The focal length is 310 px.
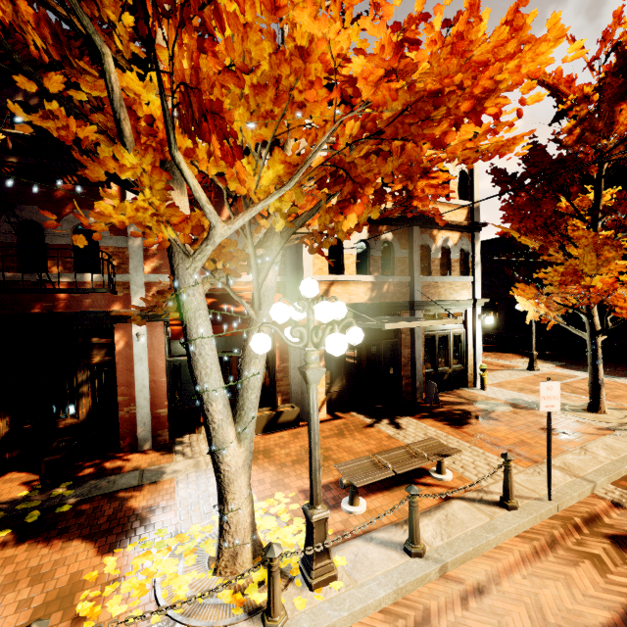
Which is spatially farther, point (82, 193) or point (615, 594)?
point (82, 193)

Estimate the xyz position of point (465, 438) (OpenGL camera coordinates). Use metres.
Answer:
(3.75, -3.07, -7.71)

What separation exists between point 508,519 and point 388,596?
2.40m

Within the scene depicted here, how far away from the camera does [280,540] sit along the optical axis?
4508mm

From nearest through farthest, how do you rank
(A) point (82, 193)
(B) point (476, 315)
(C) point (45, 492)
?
(C) point (45, 492) → (A) point (82, 193) → (B) point (476, 315)

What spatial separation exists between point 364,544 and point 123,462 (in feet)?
18.4

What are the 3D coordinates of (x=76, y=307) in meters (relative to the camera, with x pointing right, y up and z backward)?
(-5.39, 0.15, -7.15)

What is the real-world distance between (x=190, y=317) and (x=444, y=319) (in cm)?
636

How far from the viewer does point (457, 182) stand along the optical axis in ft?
37.8

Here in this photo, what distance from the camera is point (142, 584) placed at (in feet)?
12.6

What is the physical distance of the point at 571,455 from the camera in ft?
22.0

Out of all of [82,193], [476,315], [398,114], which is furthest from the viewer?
[476,315]

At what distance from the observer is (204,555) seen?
4270 mm

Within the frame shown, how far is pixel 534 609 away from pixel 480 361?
9.41m

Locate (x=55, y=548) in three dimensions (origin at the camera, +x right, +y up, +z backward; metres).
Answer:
(-3.74, -3.40, -4.54)

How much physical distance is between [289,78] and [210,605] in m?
5.62

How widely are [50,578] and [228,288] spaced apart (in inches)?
173

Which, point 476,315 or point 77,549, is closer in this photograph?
point 77,549

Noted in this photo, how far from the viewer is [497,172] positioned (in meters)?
9.72

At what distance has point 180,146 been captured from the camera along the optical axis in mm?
2945

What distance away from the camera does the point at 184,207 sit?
3.64m

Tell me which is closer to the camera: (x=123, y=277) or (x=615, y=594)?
(x=615, y=594)

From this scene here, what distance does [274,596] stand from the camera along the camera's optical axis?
3.30 metres
